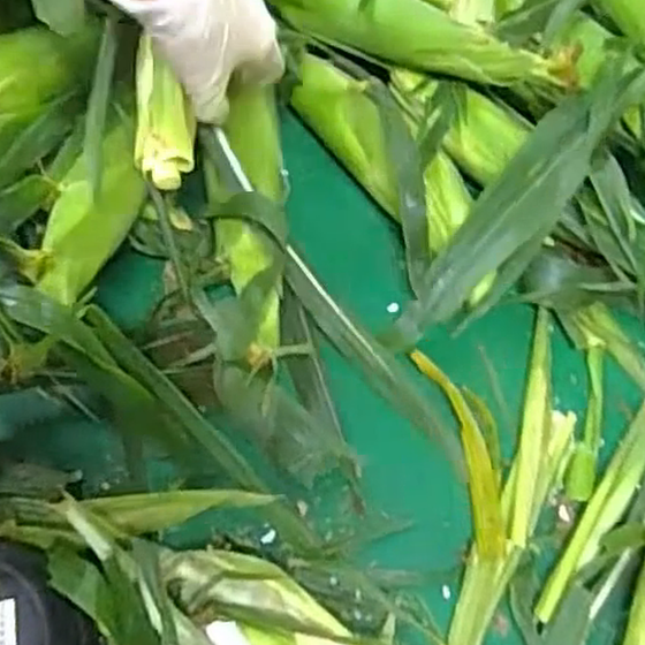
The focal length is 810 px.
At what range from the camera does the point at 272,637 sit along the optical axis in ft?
1.584

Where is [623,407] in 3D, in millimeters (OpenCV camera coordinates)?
(206, 56, 556)

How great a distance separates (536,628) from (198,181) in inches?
14.03

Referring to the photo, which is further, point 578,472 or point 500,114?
point 500,114

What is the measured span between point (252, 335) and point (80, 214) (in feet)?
0.436

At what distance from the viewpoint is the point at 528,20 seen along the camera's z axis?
592 millimetres

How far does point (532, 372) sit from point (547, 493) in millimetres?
80

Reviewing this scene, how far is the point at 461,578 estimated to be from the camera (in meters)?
0.503

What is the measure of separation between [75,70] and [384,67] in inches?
9.39

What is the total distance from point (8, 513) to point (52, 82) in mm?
283

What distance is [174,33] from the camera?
0.445 metres

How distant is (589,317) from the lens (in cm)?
58.4

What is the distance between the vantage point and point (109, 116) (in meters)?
0.534

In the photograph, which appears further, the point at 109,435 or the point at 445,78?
the point at 445,78

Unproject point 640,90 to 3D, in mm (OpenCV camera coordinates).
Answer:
(235, -171, 573)

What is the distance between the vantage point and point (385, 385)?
1.811ft

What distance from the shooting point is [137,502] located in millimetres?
492

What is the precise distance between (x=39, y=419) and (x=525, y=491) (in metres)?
0.317

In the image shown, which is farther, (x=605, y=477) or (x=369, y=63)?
(x=369, y=63)

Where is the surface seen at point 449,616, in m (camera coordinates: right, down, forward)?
(0.076, 0.171, 0.499)

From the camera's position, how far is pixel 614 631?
0.497 m
